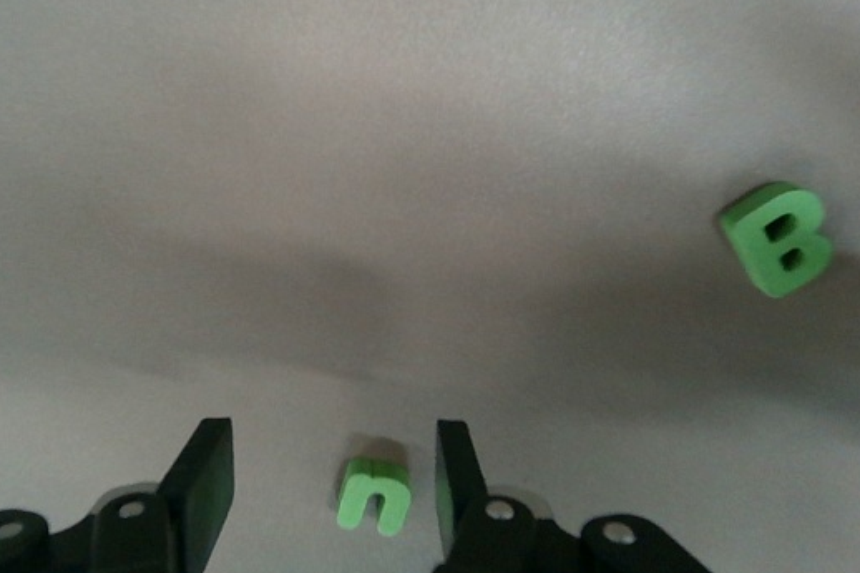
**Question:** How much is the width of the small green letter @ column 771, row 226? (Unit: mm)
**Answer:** 27

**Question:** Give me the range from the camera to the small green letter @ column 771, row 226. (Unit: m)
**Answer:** 0.193

